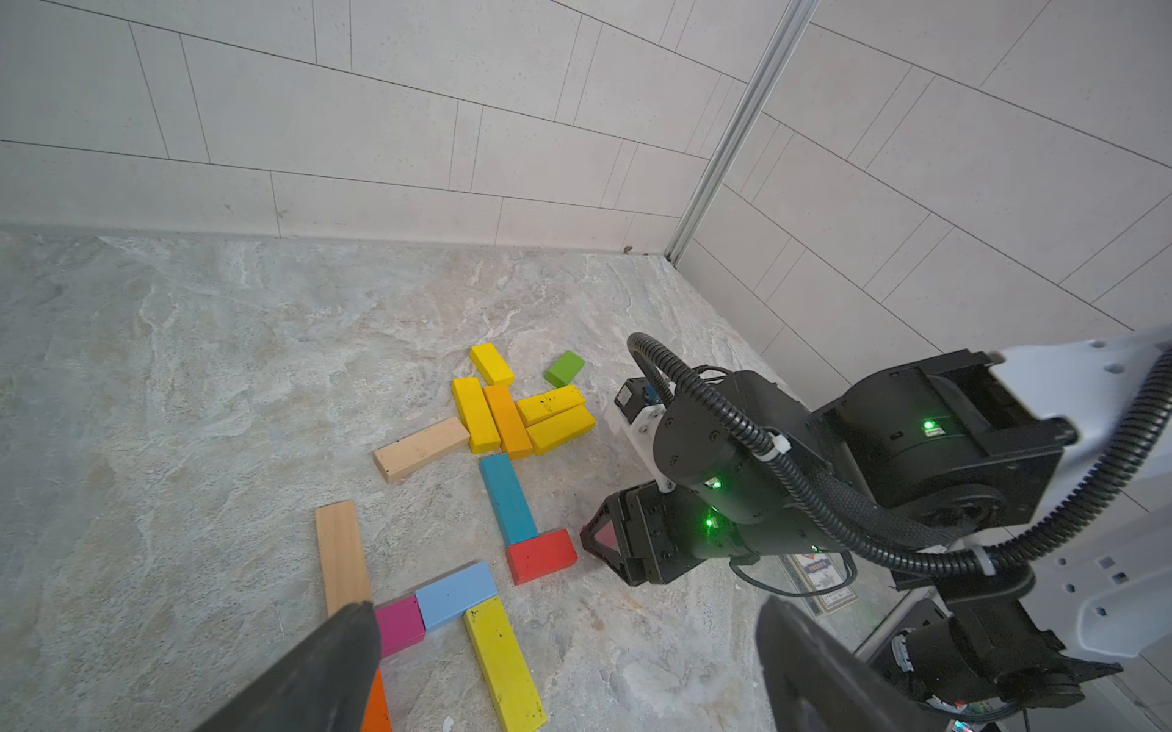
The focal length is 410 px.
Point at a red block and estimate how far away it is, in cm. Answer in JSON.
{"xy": [543, 555], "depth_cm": 36.8}
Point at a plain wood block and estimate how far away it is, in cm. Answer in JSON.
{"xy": [405, 455], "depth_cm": 38.6}
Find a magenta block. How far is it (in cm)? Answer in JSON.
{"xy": [400, 618], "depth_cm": 30.1}
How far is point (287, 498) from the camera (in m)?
0.33
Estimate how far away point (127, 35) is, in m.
0.39
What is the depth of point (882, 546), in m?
0.19
